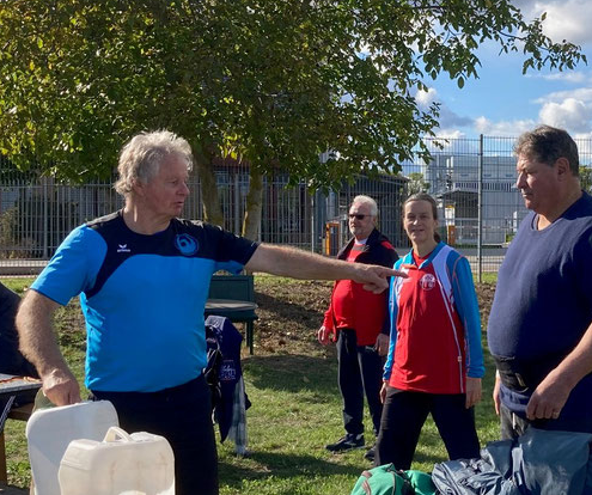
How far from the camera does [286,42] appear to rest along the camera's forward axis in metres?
9.95

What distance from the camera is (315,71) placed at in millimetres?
10526

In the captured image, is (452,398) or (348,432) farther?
(348,432)

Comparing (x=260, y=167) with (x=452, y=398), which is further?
(x=260, y=167)

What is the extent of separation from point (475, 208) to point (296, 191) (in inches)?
125

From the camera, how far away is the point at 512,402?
3.72 meters

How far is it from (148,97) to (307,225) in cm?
518

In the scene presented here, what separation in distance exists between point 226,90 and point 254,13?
39.7 inches

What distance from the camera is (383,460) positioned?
477 cm

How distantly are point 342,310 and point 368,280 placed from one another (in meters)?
3.12

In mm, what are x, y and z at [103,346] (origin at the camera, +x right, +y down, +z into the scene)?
(-746, 382, 3458)

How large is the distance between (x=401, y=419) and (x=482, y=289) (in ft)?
31.1

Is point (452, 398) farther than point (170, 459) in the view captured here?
Yes

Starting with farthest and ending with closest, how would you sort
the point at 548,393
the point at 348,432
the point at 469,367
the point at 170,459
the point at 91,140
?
the point at 91,140
the point at 348,432
the point at 469,367
the point at 548,393
the point at 170,459

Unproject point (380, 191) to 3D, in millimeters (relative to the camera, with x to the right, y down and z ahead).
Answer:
(1360, -891, 14310)

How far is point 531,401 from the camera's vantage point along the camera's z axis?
3.42 meters

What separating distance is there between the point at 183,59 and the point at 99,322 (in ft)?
21.0

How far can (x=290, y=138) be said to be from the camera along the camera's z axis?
32.6 feet

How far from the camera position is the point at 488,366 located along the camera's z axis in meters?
10.3

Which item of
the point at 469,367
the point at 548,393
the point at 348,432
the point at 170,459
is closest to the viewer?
the point at 170,459

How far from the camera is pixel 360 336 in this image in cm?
667

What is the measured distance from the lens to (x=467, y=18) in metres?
11.1

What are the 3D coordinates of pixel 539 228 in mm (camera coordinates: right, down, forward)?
(1024, -78, 3756)
